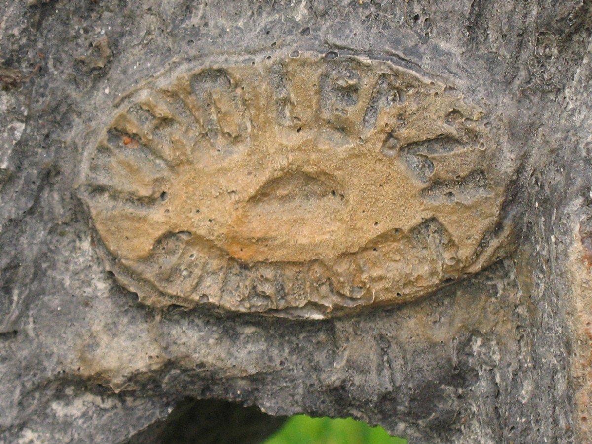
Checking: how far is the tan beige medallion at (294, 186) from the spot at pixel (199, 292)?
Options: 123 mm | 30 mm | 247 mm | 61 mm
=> 30 mm
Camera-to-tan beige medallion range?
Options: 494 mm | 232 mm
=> 232 mm
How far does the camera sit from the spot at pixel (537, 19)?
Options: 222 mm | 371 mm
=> 222 mm
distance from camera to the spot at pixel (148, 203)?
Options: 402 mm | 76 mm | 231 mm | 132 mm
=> 231 mm
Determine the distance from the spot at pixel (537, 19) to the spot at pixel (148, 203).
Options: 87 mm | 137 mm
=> 87 mm
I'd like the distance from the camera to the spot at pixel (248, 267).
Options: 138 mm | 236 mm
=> 236 mm
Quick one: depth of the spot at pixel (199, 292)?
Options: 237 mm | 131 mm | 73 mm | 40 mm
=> 237 mm
